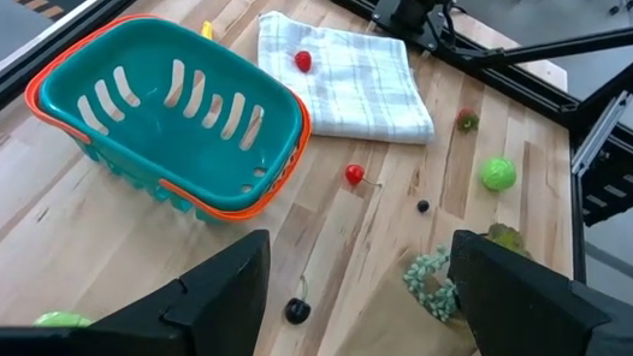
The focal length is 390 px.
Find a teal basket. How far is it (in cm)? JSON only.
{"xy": [188, 118], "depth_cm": 47.3}
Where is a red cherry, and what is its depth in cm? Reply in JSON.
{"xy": [302, 59], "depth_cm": 54.8}
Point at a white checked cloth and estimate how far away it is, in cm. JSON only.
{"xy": [356, 89], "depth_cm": 56.4}
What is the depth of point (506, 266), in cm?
8.2
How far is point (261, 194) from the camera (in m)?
0.36
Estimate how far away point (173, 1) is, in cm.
57.2
